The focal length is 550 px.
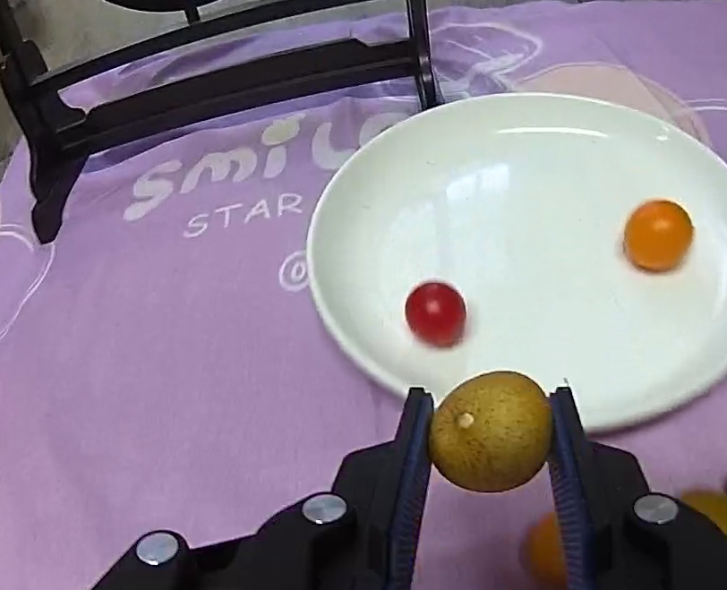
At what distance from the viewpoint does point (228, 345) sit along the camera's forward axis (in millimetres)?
306

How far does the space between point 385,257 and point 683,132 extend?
8.30 inches

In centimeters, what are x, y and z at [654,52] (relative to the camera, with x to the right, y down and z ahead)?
(24.9, -21.7, 40.3)

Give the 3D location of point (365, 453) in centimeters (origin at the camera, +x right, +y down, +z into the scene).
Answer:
(0.0, 3.0, 10.3)

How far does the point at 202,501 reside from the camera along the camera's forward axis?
0.25 meters

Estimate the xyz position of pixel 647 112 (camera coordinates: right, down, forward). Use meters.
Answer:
(0.203, -0.135, 0.347)

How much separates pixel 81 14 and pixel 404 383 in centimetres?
109.7

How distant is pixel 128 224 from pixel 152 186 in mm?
42

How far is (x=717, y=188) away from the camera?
0.28 m

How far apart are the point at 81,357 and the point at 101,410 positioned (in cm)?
4.7

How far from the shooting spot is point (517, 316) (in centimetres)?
27.6

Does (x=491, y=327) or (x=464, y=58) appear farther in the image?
(x=464, y=58)

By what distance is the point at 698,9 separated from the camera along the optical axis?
0.45 metres

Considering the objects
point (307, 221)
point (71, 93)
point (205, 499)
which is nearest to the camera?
point (205, 499)

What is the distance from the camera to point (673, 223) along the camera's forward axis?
25.2 cm

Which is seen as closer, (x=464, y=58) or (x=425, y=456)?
(x=425, y=456)

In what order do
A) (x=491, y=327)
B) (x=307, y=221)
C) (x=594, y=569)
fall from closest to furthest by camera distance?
(x=594, y=569) → (x=491, y=327) → (x=307, y=221)

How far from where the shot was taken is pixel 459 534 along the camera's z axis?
0.708 feet

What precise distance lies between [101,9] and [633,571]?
1196 mm

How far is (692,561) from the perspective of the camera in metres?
0.06

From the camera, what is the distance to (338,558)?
0.254 feet

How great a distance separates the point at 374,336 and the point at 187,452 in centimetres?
11.6
